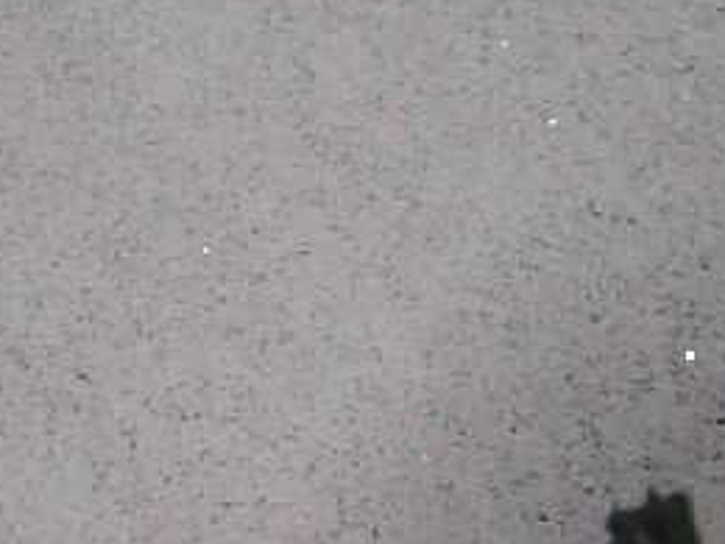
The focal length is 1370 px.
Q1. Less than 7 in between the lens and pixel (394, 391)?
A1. no

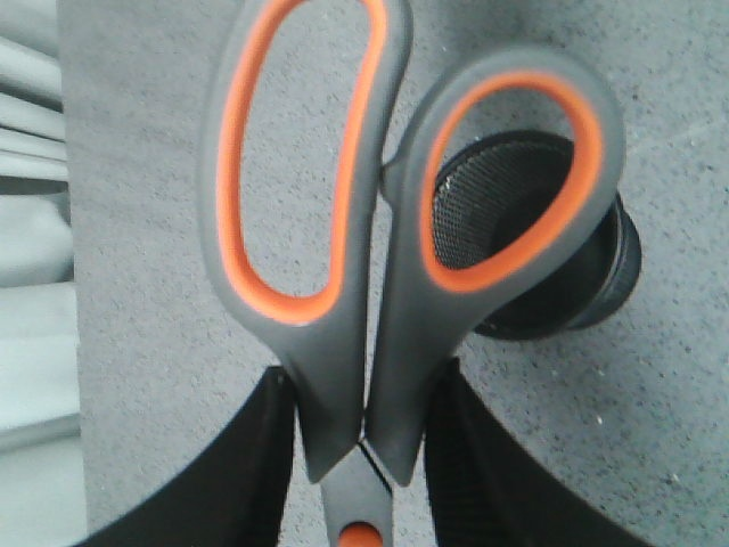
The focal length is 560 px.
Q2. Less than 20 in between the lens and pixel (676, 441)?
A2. yes

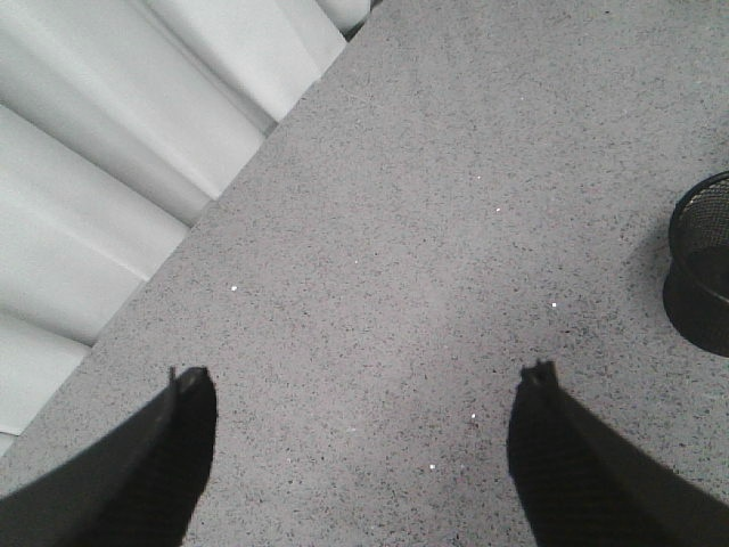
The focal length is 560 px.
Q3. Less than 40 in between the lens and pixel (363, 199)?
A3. yes

